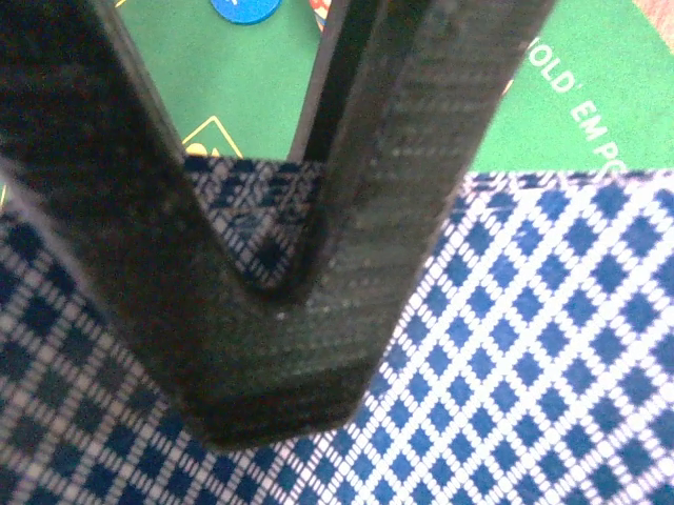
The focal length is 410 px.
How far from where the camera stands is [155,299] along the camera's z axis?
0.031 metres

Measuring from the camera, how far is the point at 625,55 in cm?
21.0

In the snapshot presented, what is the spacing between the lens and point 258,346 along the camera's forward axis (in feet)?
0.118

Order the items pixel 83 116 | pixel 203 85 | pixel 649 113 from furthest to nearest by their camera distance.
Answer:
pixel 203 85 → pixel 649 113 → pixel 83 116

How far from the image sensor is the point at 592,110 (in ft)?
0.700

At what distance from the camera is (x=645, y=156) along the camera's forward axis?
0.689 feet

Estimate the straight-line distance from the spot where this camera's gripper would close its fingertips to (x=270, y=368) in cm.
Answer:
6.3

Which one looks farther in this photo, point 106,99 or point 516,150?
point 516,150

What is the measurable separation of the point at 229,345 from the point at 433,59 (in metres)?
0.028

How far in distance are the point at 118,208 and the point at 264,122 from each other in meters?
0.234

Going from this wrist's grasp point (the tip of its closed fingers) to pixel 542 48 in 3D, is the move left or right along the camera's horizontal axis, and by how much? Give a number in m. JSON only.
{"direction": "right", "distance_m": 0.106}

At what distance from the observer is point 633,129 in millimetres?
211

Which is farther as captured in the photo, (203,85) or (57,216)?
(203,85)

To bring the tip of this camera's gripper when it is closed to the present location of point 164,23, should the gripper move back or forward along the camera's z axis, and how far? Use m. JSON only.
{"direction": "forward", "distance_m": 0.160}

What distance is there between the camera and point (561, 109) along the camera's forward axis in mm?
216

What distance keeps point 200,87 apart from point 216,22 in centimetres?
4.0

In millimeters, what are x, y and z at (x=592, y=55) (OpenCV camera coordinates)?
(131, -105, 212)

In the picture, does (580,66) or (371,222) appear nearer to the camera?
(371,222)

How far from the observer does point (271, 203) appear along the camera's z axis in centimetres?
4.1

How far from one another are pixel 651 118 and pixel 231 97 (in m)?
0.231

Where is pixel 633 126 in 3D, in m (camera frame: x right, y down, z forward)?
(0.151, -0.067, 0.210)

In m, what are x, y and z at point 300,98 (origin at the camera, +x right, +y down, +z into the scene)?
(-0.024, -0.093, 0.241)

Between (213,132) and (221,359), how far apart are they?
243mm

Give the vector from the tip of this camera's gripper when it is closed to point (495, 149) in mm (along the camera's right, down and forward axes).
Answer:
(83, -93, 128)

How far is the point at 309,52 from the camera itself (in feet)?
0.787

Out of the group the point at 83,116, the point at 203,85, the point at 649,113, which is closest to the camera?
the point at 83,116

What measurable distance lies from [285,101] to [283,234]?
222 mm
